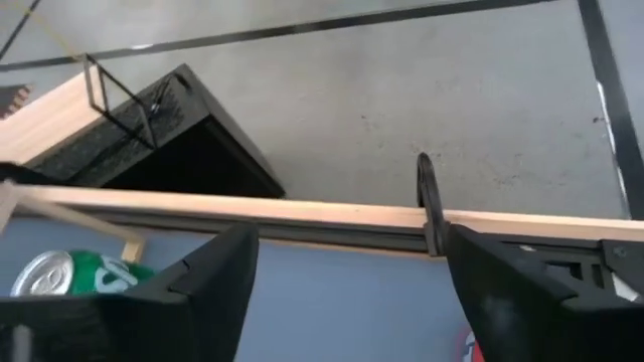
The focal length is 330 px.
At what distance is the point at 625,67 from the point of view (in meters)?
1.168

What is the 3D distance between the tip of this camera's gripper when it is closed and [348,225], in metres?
0.205

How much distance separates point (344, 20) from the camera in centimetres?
164.4

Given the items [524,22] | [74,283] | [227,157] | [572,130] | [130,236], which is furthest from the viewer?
[524,22]

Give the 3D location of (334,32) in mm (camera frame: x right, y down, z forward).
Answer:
(44, -746, 1616)

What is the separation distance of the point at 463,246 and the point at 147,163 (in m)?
0.902

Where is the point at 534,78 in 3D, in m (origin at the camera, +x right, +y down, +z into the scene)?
(0.802, -0.398, 1.238)

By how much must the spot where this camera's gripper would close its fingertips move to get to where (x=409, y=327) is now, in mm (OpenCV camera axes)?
(57, 100, 156)

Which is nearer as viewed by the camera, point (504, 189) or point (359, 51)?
point (504, 189)

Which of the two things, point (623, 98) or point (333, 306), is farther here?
point (623, 98)

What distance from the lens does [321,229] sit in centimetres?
32.0

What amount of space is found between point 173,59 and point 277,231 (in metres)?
1.880

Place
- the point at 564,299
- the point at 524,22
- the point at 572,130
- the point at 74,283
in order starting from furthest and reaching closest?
the point at 524,22 → the point at 572,130 → the point at 74,283 → the point at 564,299

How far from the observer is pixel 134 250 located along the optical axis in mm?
380

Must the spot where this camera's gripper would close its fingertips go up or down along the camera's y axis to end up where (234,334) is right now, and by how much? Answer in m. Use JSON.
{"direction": "down", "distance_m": 0.021}

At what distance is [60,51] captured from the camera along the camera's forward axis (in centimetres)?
219.7

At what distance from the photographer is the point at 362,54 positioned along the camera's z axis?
150.4 cm

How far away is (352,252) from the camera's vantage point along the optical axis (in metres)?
0.304

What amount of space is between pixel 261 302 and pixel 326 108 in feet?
3.910

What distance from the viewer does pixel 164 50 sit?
1.916m

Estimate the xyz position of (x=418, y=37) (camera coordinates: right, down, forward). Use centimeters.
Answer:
(41.8, -65.6, 146.9)

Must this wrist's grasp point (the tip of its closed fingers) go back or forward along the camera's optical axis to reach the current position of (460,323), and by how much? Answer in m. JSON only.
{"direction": "forward", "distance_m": 0.146}

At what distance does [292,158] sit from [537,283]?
1.294 metres

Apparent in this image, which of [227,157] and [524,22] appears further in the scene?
[524,22]

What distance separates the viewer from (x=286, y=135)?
1.404 metres

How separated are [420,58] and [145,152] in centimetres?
114.9

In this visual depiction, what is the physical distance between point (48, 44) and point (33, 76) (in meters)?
0.305
